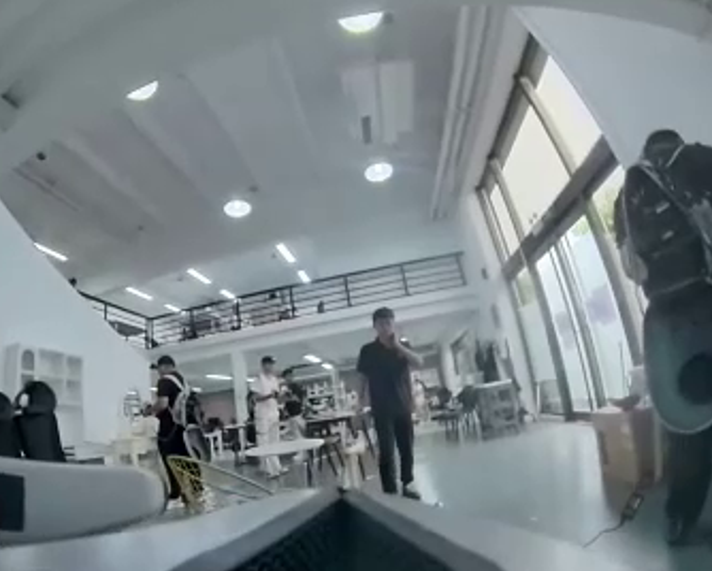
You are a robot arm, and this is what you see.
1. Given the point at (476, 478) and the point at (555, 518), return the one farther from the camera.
The point at (476, 478).
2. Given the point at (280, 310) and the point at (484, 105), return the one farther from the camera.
The point at (280, 310).
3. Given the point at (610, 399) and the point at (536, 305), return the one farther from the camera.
The point at (536, 305).
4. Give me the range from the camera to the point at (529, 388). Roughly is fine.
15 ft.
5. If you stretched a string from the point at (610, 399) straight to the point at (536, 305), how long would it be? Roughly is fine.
6 ft.
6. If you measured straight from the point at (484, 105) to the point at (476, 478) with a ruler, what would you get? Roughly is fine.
15 ft.
